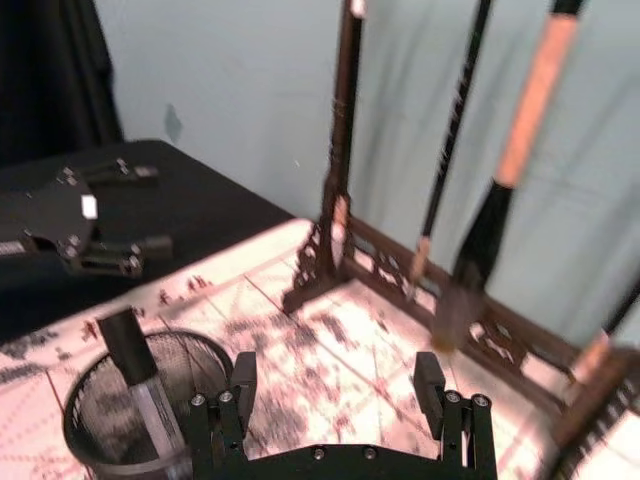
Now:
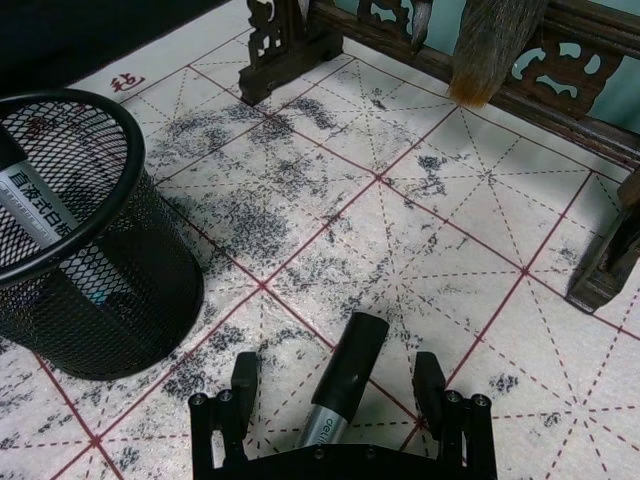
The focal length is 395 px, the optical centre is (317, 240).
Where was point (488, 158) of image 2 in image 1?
[462, 382]
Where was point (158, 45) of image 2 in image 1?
[224, 257]
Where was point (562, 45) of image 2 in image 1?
[498, 326]
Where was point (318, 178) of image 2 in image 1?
[333, 386]
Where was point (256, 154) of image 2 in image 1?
[288, 358]
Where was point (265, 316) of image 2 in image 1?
out of view
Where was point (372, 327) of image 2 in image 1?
out of view
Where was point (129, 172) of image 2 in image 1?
hidden
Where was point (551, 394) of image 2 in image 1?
out of view
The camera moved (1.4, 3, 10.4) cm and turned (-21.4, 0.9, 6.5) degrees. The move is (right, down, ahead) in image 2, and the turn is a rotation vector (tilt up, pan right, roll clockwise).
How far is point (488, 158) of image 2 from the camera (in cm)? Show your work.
Match in image 1: (462, 382)
Lens distortion: small
Corrected for the turn = (462, 382) rotated by (21.4, -0.9, -6.5) degrees = (454, 213)
Parallax in y = 213 - 158 = 55 px
Pixels from centre = 213 - 240 = -27 px
Depth = (focal length × move down - pixels from centre × move ahead) / parallax = (395 × 3 - (-27) × 10.4) / 55 = (1185 - (-280.8)) / 55 = 1465.8 / 55 = 26.7 cm
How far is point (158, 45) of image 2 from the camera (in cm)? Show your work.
Match in image 1: (224, 257)
Lens distortion: small
Corrected for the turn = (224, 257) rotated by (21.4, -0.9, -6.5) degrees = (206, 116)
Parallax in y = 116 - 45 = 71 px
Pixels from centre = 116 - 240 = -124 px
Depth = (focal length × move down - pixels from centre × move ahead) / parallax = (395 × 3 - (-124) × 10.4) / 71 = (1185 - (-1289.6)) / 71 = 2474.6 / 71 = 34.9 cm
